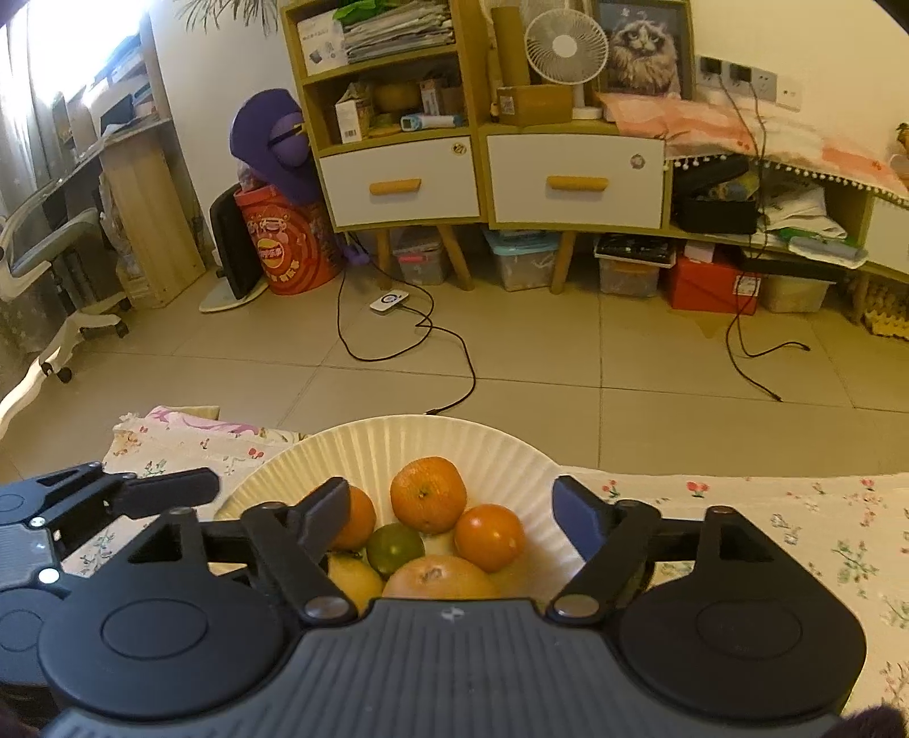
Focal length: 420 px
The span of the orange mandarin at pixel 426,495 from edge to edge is 37 mm.
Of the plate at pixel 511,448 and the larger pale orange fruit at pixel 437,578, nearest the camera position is the larger pale orange fruit.
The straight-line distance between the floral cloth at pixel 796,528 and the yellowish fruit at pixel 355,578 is 247 mm.
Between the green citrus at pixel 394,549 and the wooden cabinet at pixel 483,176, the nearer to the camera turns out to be the green citrus.
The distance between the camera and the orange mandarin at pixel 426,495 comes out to 193 mm.
